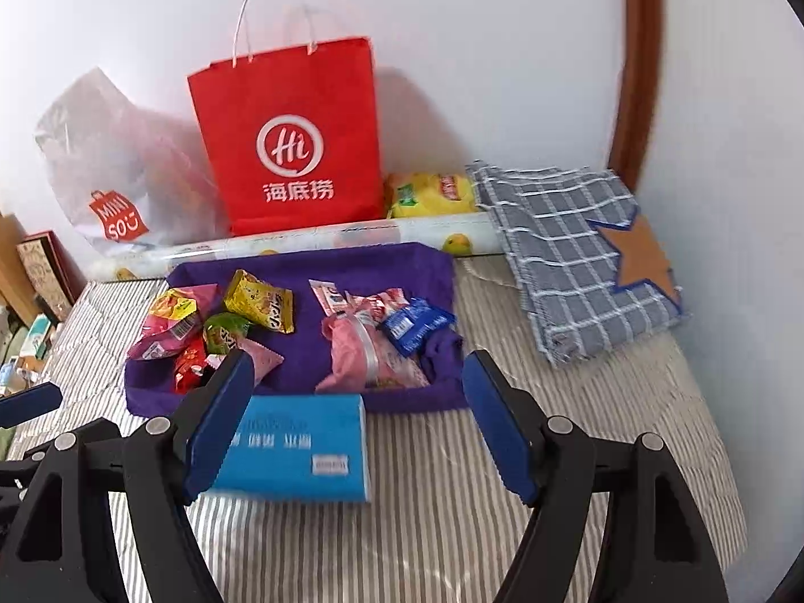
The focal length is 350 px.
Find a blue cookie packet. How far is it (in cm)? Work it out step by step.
Position in the image: (407, 329)
Edges: (392, 343), (436, 307)
Size in the image = √((436 - 392)² + (343 - 307)²) = 57 px
True size ≈ 5.6 cm
Depth = focal length × true size / size in the image = 350 × 5.6 / 57 = 34.4 cm
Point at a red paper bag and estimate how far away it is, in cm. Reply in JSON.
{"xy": [286, 120], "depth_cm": 39.5}
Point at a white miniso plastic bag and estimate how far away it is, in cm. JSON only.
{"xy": [131, 185], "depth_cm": 39.6}
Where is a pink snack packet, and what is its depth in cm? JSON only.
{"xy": [176, 316], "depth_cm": 32.1}
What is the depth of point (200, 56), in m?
0.433
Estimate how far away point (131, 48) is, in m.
0.405
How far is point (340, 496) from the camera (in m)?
0.212
